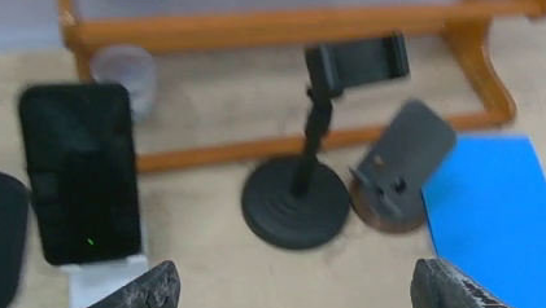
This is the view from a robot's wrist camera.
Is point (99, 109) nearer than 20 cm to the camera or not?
No.
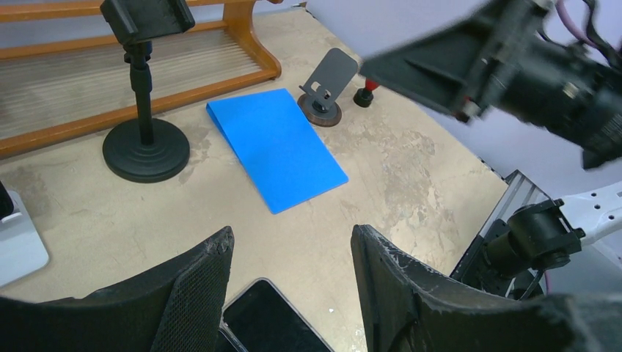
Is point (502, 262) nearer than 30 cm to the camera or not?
No.
